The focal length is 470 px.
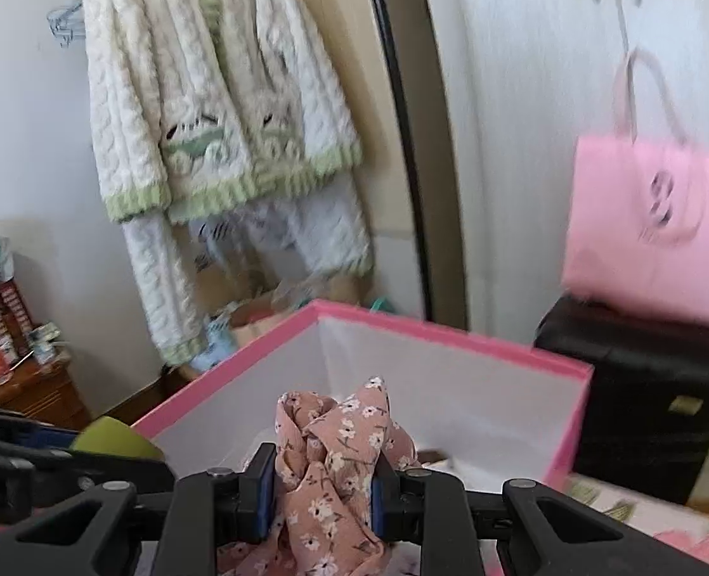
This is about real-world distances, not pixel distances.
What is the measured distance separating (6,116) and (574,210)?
4.612ft

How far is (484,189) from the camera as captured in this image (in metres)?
0.882

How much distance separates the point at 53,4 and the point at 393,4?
3.276 ft

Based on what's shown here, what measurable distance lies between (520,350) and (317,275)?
0.954 m

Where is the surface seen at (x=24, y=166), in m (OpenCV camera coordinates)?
(-0.927, -0.383, 1.087)

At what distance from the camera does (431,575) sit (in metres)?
0.057

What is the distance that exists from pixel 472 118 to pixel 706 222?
1.497ft

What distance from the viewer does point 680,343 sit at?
60.3cm

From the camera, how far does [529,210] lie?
2.784 ft

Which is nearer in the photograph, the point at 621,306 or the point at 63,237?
the point at 621,306

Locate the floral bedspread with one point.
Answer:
(689, 545)

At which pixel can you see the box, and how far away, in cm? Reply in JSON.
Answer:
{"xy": [435, 336], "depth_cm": 28.9}

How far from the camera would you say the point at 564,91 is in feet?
2.346

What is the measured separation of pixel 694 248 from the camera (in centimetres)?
57.6

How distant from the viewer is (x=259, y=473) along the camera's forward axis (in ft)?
0.350

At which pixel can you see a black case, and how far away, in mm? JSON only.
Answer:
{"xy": [638, 393], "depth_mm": 618}

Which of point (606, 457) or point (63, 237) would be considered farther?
point (63, 237)

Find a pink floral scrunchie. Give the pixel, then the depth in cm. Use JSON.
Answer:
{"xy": [331, 507], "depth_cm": 10.8}

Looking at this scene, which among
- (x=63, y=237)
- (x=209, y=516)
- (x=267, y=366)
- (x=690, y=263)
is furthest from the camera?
(x=63, y=237)

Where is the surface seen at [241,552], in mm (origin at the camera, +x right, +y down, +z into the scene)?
(-27, 65, 101)

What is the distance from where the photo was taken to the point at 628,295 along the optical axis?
0.650 m

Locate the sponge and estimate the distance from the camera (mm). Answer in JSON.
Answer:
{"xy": [115, 438], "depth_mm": 163}
